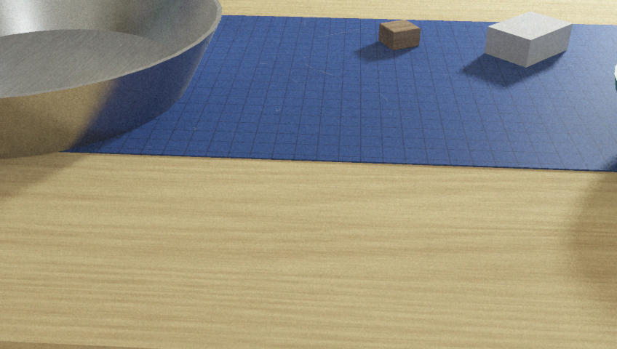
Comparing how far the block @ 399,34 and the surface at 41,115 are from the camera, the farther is the block @ 399,34.
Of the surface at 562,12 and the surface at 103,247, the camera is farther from the surface at 562,12.
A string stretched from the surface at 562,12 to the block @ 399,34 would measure 17.1 centimetres.
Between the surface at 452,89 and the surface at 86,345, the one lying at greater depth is the surface at 452,89.
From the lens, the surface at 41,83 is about 44.6 centimetres away.
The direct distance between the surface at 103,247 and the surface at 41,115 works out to 8.5 centimetres.
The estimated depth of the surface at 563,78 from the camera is 46.7 centimetres.
